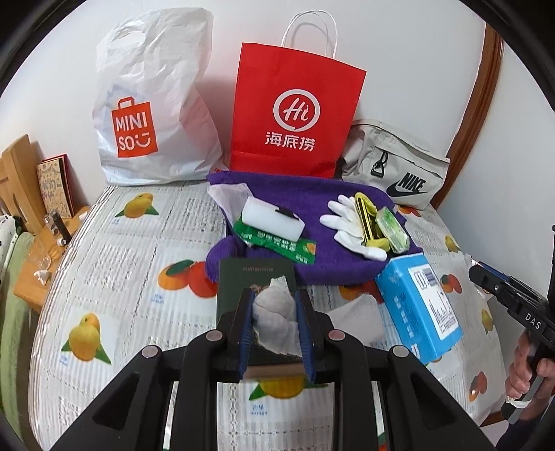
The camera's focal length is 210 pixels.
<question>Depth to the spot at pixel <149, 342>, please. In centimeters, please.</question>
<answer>18.9</answer>
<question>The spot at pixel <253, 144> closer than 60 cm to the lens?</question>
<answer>Yes.</answer>
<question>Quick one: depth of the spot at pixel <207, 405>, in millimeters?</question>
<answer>45</answer>
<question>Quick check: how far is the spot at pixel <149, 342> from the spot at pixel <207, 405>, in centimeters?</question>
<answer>20.0</answer>
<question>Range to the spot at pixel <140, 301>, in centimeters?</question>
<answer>21.8</answer>
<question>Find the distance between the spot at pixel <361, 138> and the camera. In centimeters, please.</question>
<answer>41.0</answer>
